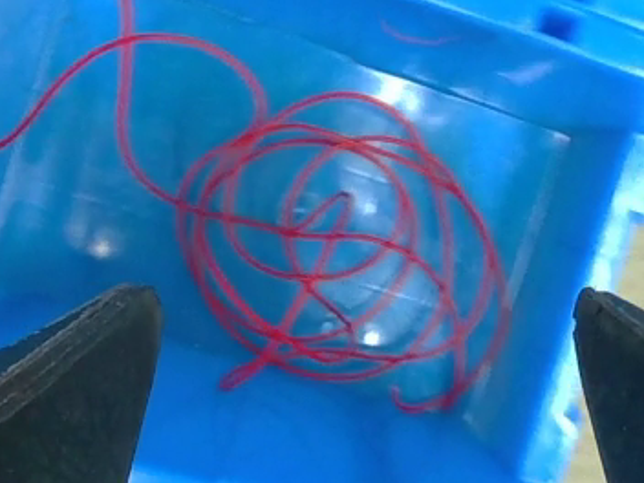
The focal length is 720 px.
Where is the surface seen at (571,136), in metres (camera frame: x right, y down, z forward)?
(0.099, -0.041, 0.275)

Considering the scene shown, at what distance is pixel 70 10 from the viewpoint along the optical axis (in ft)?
0.905

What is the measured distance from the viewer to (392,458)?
23.2cm

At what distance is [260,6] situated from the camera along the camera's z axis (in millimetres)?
244

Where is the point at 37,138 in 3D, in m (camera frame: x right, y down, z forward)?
(-0.108, -0.040, 0.281)

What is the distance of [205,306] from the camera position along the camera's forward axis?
0.288 m

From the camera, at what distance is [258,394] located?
255 millimetres

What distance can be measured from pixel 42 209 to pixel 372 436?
0.496ft

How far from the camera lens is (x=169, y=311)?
288mm

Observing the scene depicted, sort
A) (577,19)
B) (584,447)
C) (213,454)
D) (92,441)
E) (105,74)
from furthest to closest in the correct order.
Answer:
(584,447)
(105,74)
(213,454)
(577,19)
(92,441)

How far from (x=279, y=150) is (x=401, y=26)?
0.090 metres

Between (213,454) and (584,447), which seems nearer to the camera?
(213,454)

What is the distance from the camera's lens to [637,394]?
11.1cm

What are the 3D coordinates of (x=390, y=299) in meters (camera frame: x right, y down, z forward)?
(0.028, 0.023, 0.289)

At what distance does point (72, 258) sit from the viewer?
0.937ft

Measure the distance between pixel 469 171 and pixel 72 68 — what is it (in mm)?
155

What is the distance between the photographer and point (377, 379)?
29.1 cm

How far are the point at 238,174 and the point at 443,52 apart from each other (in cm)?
10.0

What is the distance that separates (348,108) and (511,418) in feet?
0.432

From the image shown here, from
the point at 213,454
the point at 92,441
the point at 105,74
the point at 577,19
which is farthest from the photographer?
the point at 105,74

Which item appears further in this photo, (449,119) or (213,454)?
(449,119)

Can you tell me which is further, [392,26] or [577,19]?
[392,26]

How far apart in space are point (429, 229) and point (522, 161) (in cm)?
4.7
